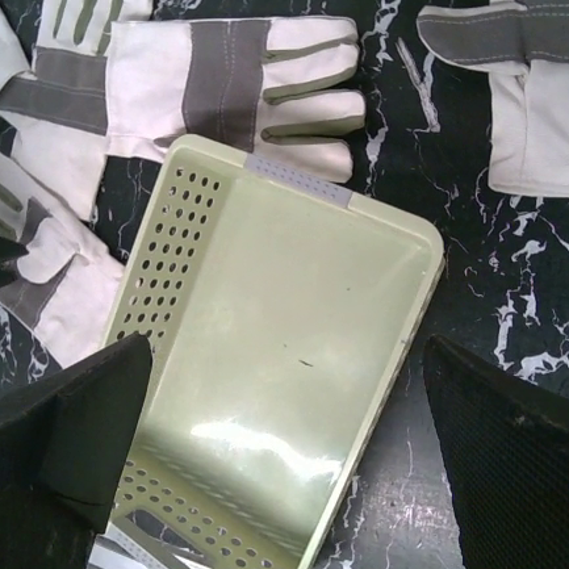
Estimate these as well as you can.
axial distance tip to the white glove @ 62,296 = 234 mm.
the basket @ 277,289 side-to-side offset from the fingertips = 12 mm left.
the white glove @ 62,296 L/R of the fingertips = Left.
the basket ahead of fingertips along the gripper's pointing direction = 183 mm.
